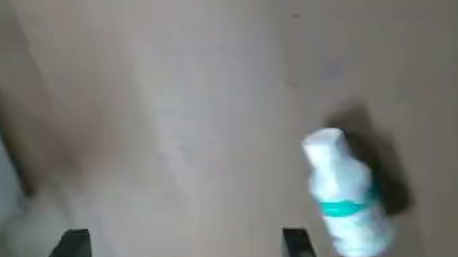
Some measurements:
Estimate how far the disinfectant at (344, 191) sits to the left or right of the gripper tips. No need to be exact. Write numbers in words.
ten centimetres right
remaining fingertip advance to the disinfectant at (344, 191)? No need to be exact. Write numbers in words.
twenty-three centimetres
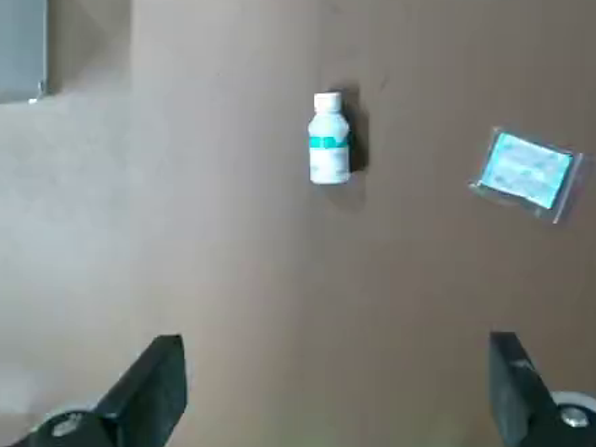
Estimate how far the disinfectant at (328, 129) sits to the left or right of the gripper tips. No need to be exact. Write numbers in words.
four centimetres left
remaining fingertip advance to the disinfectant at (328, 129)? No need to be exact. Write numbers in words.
forty-three centimetres
